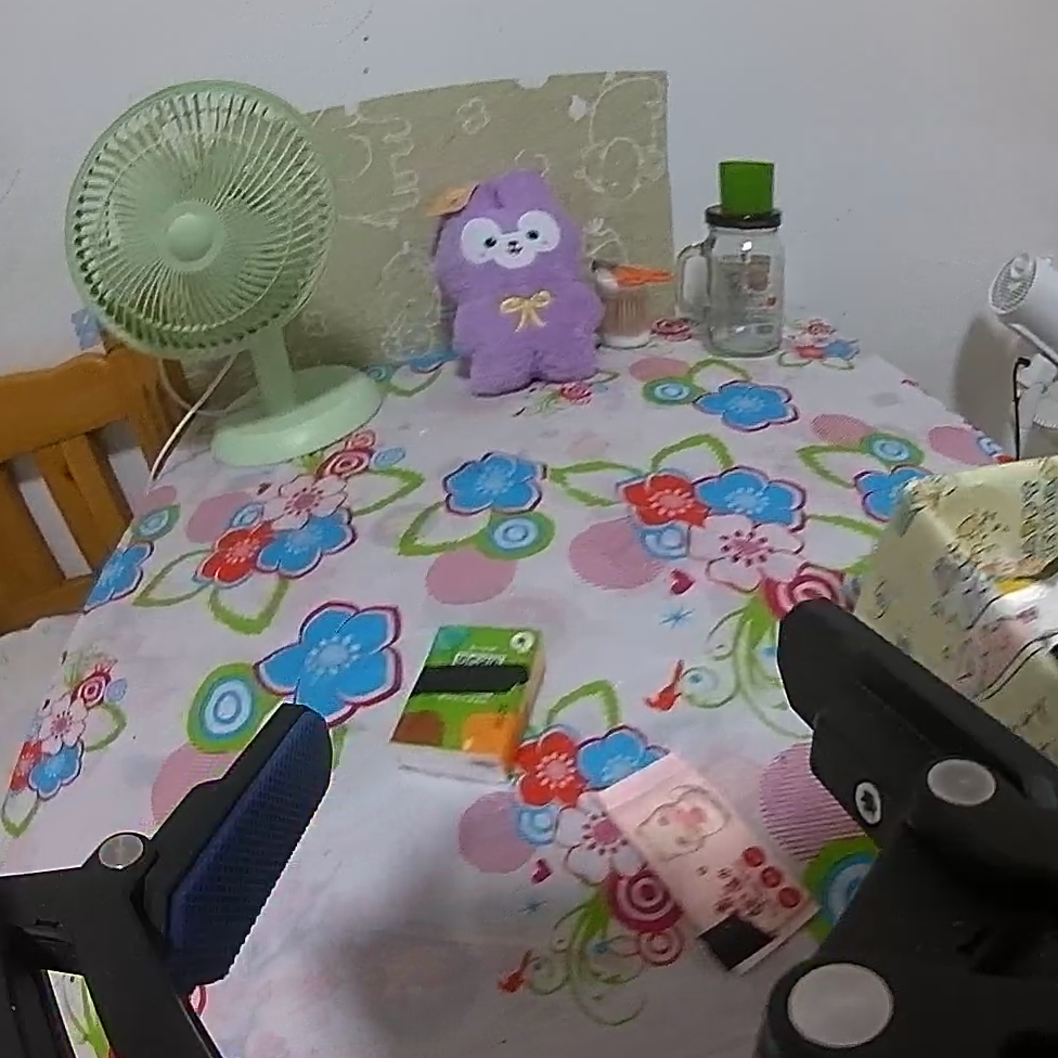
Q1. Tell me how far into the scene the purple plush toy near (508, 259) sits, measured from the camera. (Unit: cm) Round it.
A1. That's 56 cm.

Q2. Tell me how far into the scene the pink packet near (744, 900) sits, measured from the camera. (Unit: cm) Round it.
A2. That's 21 cm.

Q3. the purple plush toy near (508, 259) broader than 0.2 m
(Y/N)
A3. N

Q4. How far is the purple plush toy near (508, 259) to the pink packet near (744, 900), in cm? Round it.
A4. About 53 cm, straight-line.

